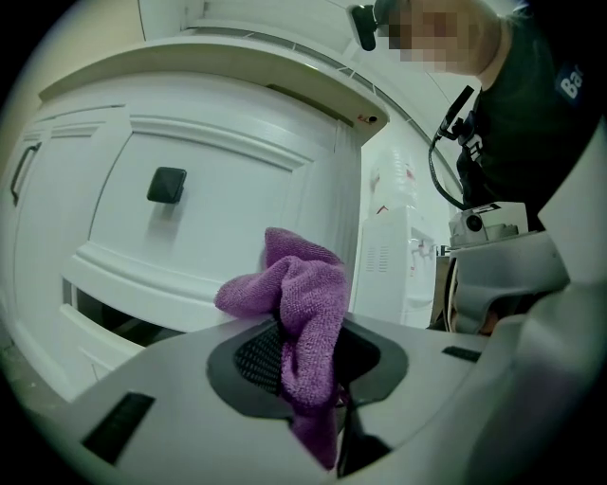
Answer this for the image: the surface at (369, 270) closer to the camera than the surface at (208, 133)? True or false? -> false
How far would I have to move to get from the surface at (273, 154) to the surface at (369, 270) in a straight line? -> Estimated: 68.1 cm.
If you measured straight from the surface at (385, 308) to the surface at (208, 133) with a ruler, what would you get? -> Looks like 72.8 cm.
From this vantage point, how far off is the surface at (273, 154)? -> About 13.3 cm.
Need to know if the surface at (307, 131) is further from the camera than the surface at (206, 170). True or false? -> true
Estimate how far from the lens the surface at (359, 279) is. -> The camera is 70.7 cm from the surface at (359, 279).
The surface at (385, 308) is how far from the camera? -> About 53.0 cm from the camera.
